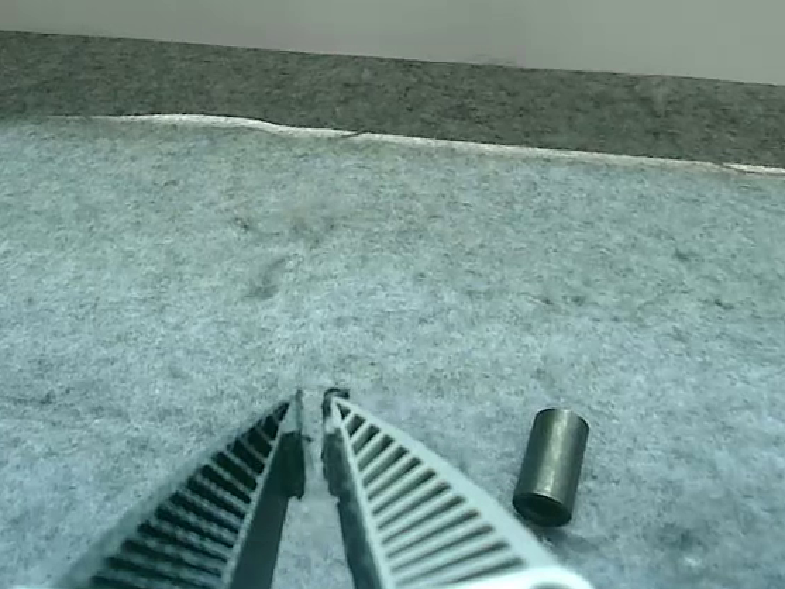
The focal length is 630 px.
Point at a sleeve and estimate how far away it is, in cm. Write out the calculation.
Pixel: (551, 465)
Edges: (537, 525), (566, 410)
Size in the image = √((566 − 537)² + (525 − 410)²) = 119 px
Physical size ≈ 3.9 cm
Distance = focal length × physical size / size in the image = 630 × 3.9 / 119 = 20.6 cm
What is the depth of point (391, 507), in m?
0.100
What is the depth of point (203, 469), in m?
0.107
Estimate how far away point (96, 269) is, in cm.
27.9
